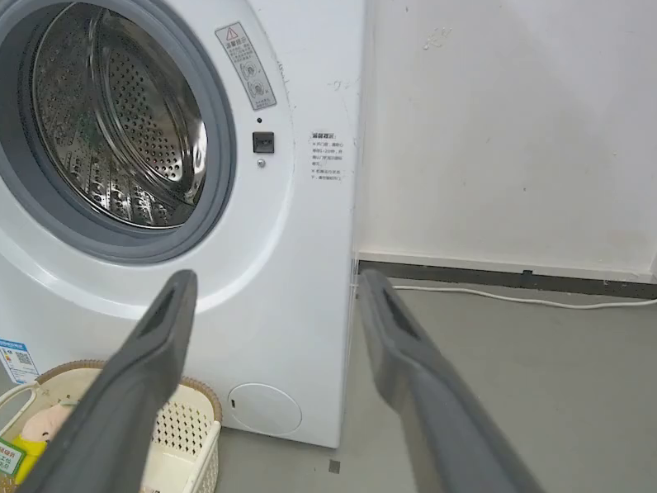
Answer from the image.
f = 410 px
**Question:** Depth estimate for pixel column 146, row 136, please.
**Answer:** Pixel column 146, row 136 sits about 80.6 cm away.

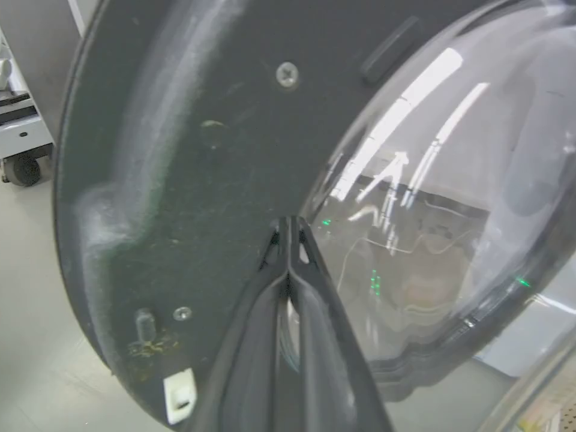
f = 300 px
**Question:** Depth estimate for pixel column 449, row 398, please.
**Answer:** Pixel column 449, row 398 sits about 54.7 cm away.

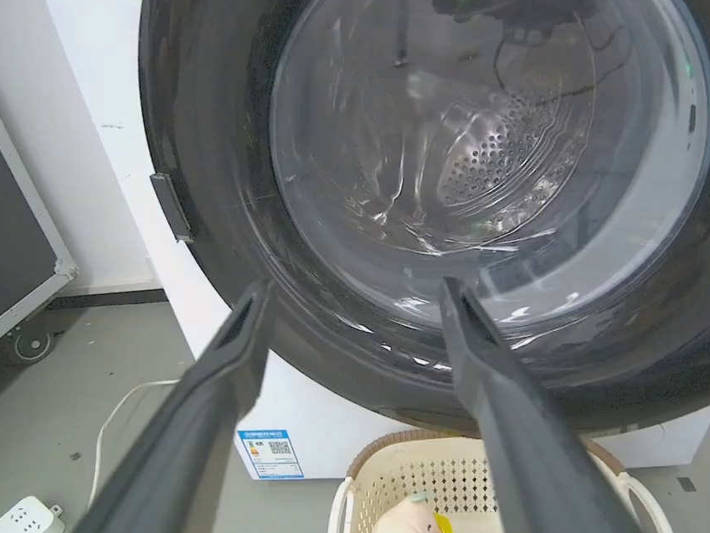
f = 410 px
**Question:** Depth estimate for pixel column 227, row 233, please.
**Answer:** Pixel column 227, row 233 sits about 35.4 cm away.

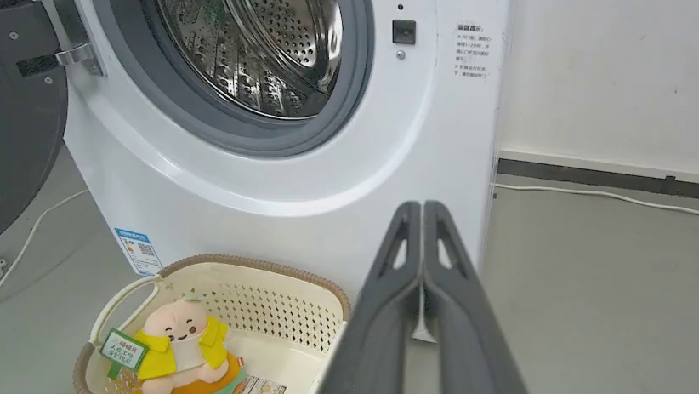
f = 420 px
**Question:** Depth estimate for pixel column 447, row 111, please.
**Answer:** Pixel column 447, row 111 sits about 39.5 cm away.

